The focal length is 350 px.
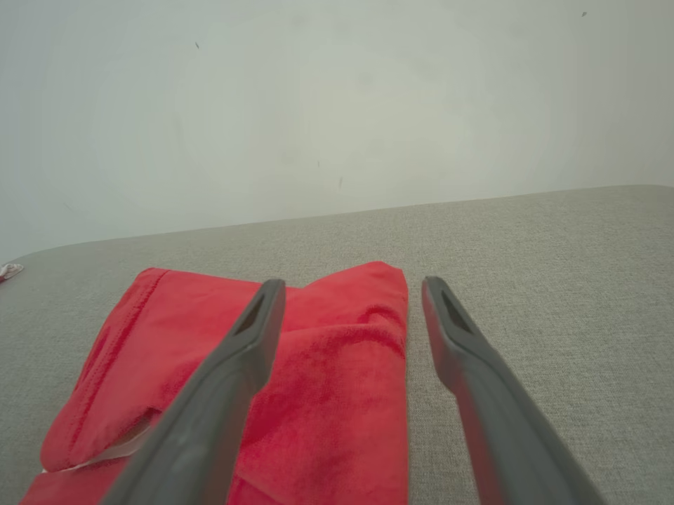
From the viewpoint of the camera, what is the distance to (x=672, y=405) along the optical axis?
0.507ft

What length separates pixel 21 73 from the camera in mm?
657

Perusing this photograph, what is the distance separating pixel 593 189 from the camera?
1.383ft

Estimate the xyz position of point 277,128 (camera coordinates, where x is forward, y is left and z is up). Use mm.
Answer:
(613, 98, 209)

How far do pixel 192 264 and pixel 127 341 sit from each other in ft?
0.569

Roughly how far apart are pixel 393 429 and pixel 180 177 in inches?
25.88

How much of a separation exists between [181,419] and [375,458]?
0.112 meters

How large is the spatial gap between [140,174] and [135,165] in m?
0.019

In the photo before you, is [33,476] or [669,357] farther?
[33,476]

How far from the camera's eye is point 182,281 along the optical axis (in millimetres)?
269

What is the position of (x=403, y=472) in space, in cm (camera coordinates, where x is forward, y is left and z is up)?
(14.4, -2.9, -9.8)

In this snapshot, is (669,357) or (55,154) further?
(55,154)

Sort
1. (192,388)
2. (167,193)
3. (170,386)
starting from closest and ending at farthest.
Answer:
1. (192,388)
2. (170,386)
3. (167,193)

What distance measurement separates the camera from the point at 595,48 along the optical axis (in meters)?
0.477

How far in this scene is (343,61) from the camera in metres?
0.551

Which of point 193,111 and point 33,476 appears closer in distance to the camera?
point 33,476

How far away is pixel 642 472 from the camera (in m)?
0.135

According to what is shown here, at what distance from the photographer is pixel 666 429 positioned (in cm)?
14.6

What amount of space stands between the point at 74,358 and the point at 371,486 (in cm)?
26.7

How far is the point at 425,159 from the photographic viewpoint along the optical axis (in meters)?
0.588

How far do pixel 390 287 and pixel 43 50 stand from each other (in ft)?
2.512

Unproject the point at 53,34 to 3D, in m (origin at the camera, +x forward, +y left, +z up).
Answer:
(0.616, 0.471, 0.363)

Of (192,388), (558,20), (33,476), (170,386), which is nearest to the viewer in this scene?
(192,388)
